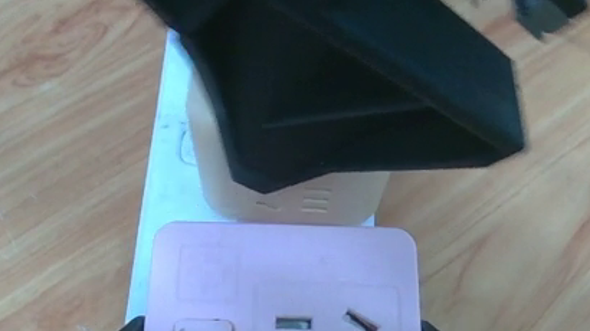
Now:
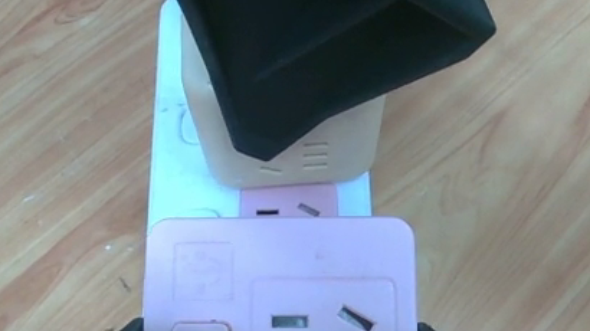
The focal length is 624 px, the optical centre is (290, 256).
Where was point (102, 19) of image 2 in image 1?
[65, 86]
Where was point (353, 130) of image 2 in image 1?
moved
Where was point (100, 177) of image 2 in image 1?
[37, 264]
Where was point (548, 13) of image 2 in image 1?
[542, 134]
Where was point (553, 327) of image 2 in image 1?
out of view
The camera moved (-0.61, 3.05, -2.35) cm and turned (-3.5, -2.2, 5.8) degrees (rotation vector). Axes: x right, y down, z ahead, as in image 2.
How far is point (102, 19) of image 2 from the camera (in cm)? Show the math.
Same point in image 1: (65, 86)
Lens distortion: small
Without the rotation = (65, 86) rotated by (3.5, 2.2, -5.8) degrees = (70, 70)
Disparity in y = 70 - 19 = 51 px
Pixels from centre = 70 - 256 = -186 px
Depth = (focal length × move down - pixels from centre × move ahead) / disparity = (624 × 3.05 - (-186) × (-2.35)) / 51 = (1903.2 - 437.1) / 51 = 1466.1 / 51 = 28.7 cm
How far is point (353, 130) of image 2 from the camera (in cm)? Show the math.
Same point in image 1: it moved, so can't triangulate
Depth by eye ≈ 18.6 cm
